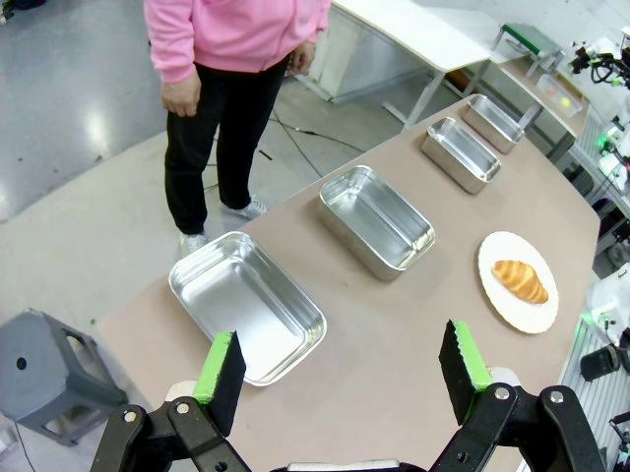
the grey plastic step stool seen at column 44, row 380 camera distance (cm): 65.0
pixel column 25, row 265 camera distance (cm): 116.9
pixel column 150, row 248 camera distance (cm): 139.3
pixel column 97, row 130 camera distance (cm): 163.3
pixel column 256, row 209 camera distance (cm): 156.8
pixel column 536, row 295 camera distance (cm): 59.8
